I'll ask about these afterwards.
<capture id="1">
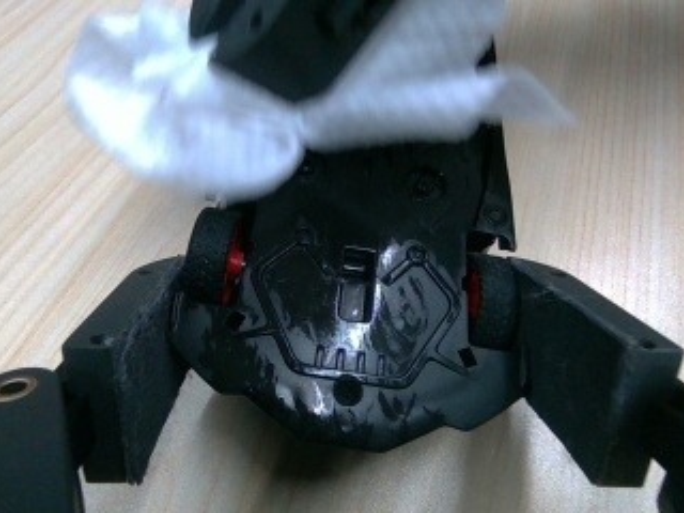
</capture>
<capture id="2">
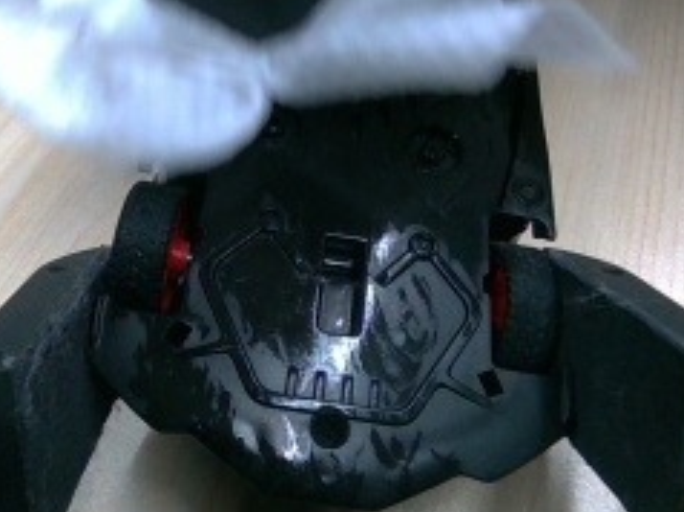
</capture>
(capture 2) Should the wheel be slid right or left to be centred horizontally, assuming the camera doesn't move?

Right.

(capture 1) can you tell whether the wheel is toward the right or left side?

Left.

